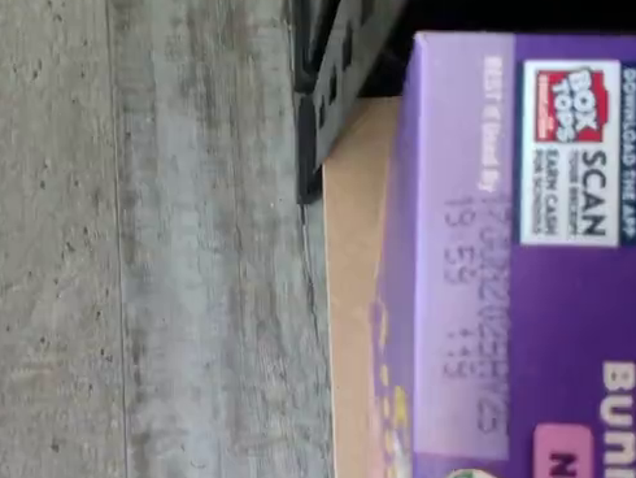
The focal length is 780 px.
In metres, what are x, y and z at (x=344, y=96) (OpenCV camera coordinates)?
(0.008, -0.041, 0.226)

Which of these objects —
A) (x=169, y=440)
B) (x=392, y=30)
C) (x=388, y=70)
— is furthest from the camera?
(x=169, y=440)

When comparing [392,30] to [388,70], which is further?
[388,70]

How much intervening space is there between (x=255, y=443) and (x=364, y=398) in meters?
0.087

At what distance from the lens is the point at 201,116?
375 mm

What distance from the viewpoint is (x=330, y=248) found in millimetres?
304

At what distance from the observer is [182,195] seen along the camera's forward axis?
37.1 cm

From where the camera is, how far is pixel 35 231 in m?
0.362

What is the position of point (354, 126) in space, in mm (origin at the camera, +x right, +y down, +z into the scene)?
(15, -44, 307)

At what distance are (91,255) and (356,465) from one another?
15.8 cm

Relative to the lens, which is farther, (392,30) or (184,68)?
(184,68)

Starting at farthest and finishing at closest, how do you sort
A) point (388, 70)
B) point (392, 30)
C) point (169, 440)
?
point (169, 440), point (388, 70), point (392, 30)

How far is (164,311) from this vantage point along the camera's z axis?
0.365m

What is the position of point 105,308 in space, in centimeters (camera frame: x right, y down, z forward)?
(-9.8, 3.2, 36.2)

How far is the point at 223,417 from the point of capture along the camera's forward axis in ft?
1.192

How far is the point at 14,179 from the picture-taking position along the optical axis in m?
0.363

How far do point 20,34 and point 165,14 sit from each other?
6.7 centimetres

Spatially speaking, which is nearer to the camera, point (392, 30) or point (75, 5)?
point (392, 30)

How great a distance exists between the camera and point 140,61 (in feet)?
1.229

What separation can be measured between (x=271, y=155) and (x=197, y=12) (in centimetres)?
7.7

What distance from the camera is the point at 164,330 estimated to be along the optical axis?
14.33 inches

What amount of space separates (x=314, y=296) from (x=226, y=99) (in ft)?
0.340

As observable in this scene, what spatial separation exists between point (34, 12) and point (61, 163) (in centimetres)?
7.2
